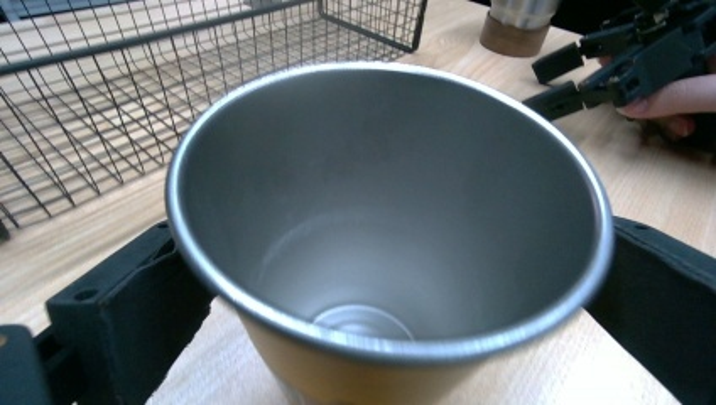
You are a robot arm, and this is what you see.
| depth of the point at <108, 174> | 9 inches |
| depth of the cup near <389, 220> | 5 inches |
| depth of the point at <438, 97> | 4 inches |
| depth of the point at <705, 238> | 9 inches |
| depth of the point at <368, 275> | 6 inches |
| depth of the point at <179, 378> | 6 inches |
